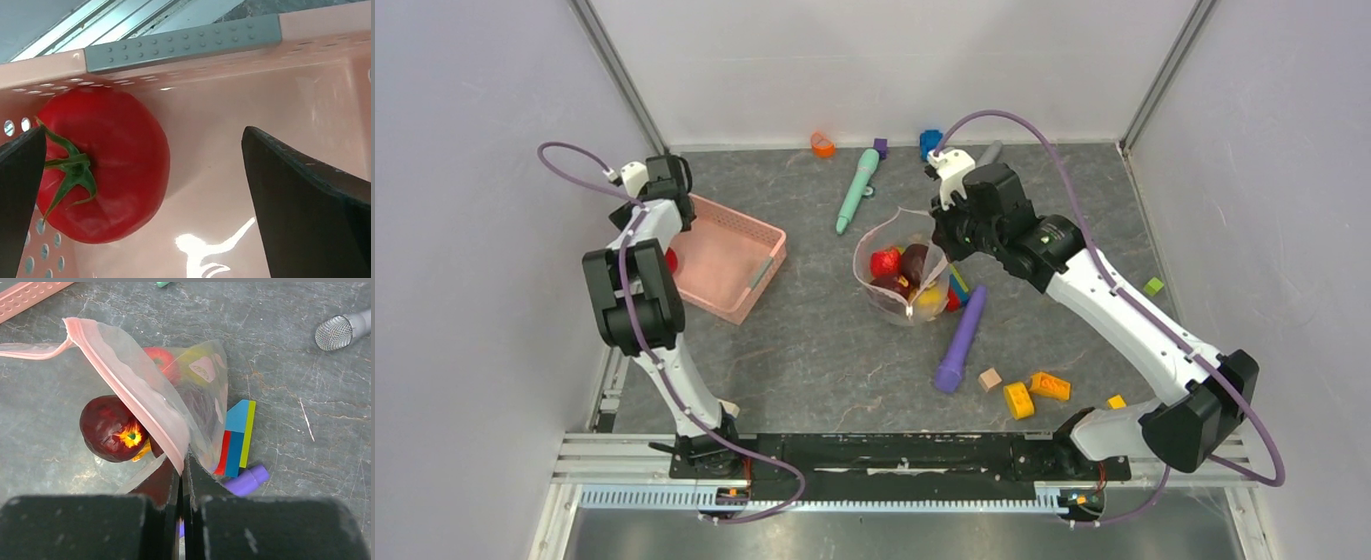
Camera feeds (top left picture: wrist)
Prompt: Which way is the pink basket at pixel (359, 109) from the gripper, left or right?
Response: right

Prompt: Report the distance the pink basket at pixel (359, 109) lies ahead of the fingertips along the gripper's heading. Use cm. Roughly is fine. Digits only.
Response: 3

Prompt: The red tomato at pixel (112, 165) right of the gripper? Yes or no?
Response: no

